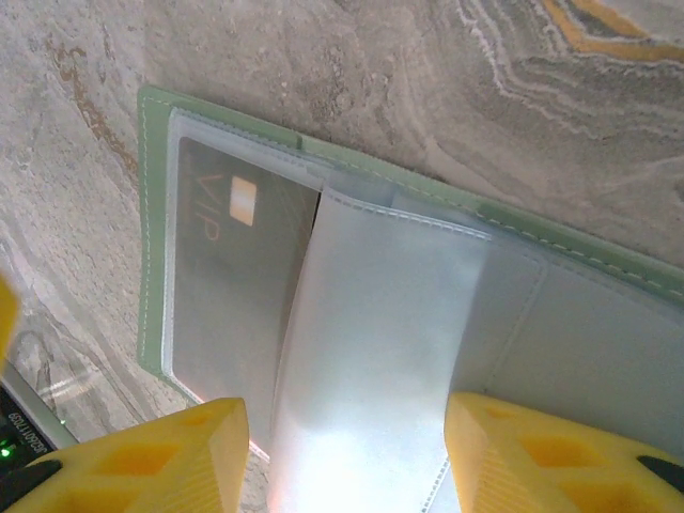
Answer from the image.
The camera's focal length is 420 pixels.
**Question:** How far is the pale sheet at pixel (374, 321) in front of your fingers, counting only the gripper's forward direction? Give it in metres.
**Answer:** Roughly 0.008 metres

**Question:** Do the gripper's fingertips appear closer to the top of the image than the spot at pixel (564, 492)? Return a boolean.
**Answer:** True

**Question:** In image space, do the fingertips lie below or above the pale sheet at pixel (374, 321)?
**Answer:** Below

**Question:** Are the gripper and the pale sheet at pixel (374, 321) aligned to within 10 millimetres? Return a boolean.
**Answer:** False

